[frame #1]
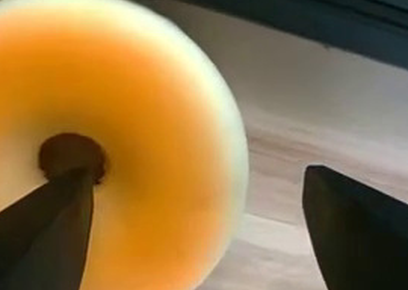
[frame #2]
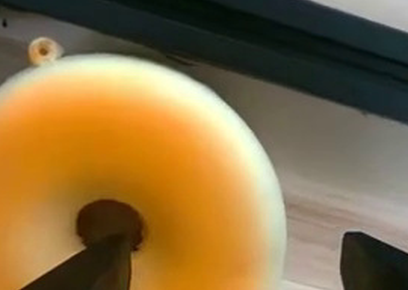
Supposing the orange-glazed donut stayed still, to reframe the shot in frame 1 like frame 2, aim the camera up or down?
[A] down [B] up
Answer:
[B] up
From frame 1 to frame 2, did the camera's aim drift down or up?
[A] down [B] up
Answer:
[B] up
